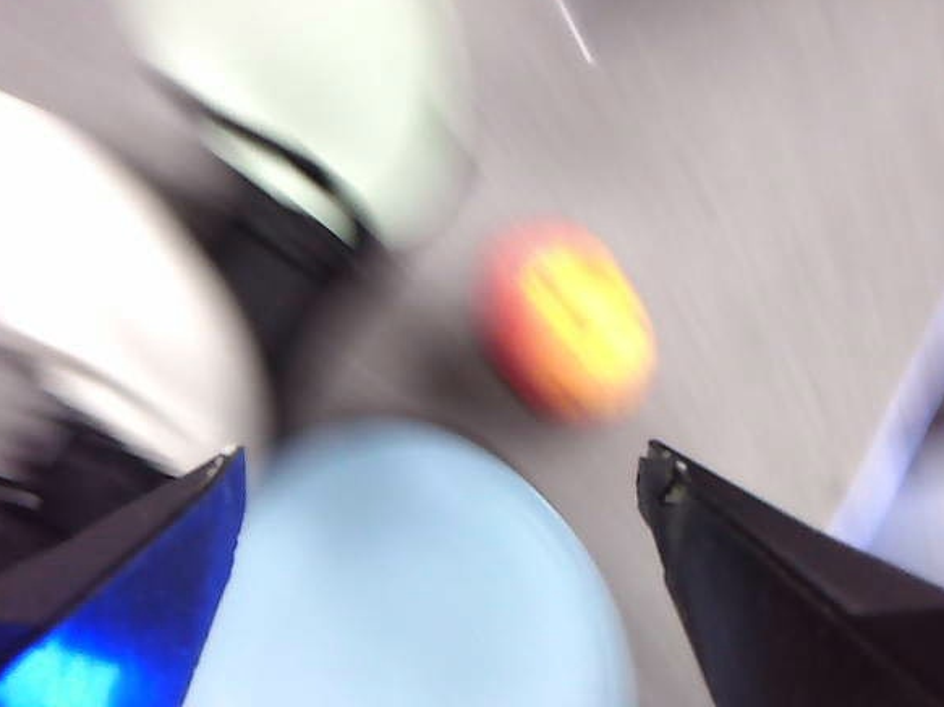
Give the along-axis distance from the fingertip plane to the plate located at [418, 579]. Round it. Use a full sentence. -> The fingertips would draw level with the plate located at [418, 579] after a forward move of 17 cm.
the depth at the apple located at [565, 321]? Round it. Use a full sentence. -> From where the picture was taken, the apple located at [565, 321] is about 33 cm away.
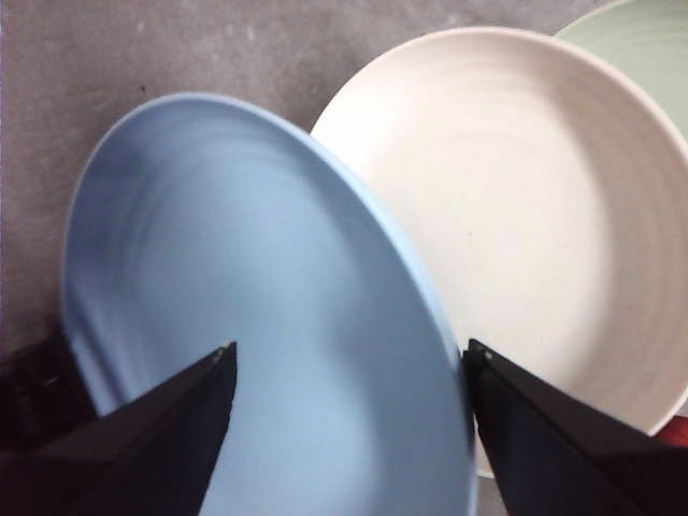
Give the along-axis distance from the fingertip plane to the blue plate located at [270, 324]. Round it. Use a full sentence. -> The fingertips would draw level with the blue plate located at [270, 324] after a forward move of 5 cm.
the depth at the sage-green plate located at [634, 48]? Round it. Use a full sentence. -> From where the picture was taken, the sage-green plate located at [634, 48] is about 29 cm away.
